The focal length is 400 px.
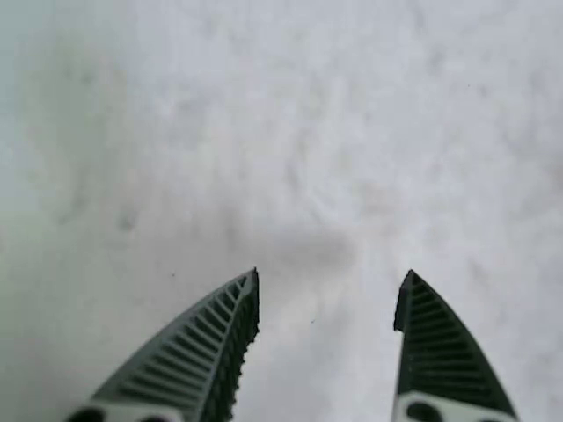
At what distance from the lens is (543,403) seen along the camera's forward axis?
12.8 cm

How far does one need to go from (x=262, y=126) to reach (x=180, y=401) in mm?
87

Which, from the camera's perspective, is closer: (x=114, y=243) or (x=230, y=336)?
(x=230, y=336)

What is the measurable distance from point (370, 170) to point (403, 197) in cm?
1.4

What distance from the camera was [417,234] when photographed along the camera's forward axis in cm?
12.9

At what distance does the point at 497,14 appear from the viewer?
12.3 centimetres

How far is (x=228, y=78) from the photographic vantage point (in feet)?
0.44

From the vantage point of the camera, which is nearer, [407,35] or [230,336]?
[230,336]

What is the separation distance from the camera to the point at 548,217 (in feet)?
0.41

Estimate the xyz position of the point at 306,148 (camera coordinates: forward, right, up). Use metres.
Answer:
(0.133, 0.011, 0.019)

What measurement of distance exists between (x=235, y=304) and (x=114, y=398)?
36 mm

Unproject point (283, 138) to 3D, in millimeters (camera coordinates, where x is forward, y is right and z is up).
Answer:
(133, 4, 23)

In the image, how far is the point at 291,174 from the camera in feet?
0.44

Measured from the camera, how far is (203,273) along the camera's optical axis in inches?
5.42

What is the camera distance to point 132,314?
141mm

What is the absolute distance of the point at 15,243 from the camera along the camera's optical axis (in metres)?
0.15

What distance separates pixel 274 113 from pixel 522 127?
7.7 cm

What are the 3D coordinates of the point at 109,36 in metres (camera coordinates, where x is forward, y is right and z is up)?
(0.140, -0.057, 0.059)

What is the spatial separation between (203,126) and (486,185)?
0.09m

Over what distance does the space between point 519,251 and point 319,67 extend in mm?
86
